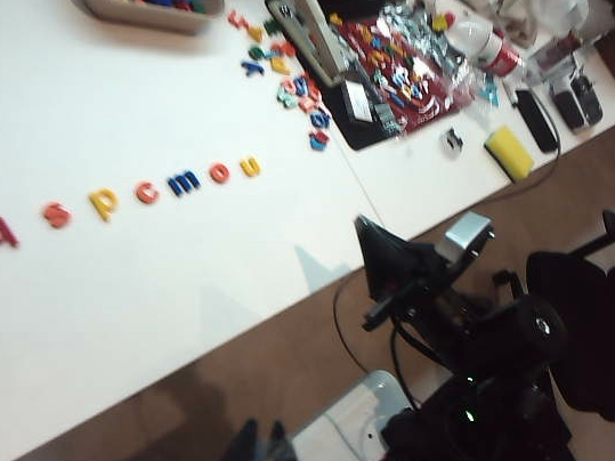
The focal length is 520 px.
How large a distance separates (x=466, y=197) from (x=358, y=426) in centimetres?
48.7

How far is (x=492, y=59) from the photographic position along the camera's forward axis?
1.122 m

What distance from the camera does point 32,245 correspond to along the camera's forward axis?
478 mm

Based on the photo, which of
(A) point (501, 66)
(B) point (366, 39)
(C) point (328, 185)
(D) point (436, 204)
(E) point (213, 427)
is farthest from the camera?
(E) point (213, 427)

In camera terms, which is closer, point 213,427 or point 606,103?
point 213,427

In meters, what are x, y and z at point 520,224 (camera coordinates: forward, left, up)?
(2.449, -1.010, 0.030)

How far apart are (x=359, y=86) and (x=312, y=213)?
274 millimetres

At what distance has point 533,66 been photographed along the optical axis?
4.116ft

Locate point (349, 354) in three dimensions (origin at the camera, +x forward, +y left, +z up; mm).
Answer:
(1577, -129, -378)

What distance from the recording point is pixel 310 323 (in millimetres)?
1539

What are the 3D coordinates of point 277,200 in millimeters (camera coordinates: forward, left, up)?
(668, 38, 39)

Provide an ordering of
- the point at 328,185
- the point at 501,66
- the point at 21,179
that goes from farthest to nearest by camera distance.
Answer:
the point at 501,66 → the point at 328,185 → the point at 21,179

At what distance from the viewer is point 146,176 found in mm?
573

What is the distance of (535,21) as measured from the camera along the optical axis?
1.243 meters

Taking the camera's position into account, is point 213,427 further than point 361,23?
Yes

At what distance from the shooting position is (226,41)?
731 mm

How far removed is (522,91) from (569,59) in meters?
0.189

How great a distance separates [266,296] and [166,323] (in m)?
0.124

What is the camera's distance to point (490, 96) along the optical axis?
112.3 cm

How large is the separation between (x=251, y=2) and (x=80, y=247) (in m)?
0.485

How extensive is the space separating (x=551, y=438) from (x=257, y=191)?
0.417 meters

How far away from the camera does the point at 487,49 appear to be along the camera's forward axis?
110.8 cm

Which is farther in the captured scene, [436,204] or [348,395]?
[436,204]
